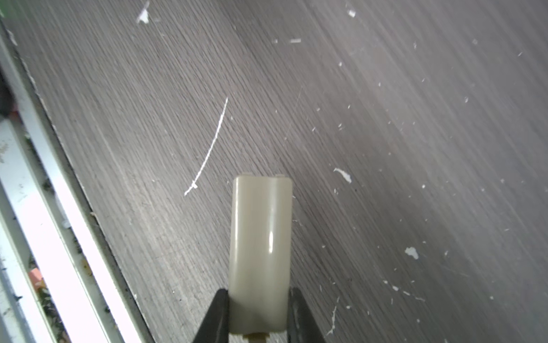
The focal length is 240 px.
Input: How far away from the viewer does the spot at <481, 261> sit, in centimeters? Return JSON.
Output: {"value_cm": 20.0}
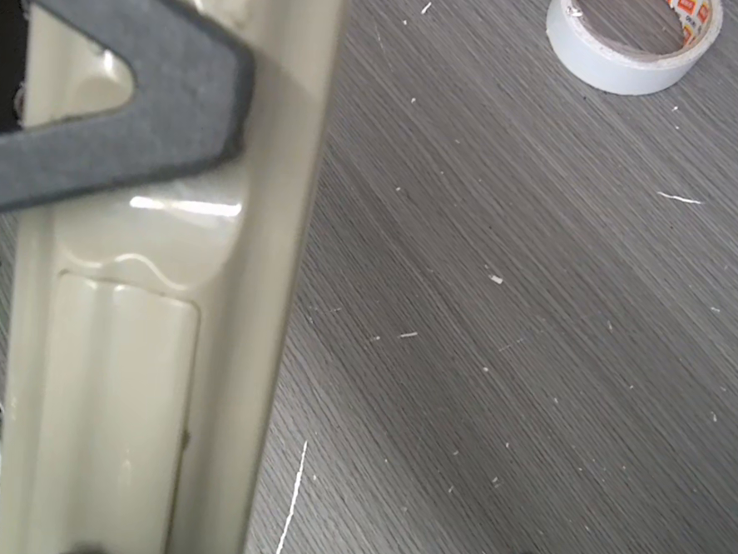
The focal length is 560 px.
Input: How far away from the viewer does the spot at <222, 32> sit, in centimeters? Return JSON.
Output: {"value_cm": 7.1}
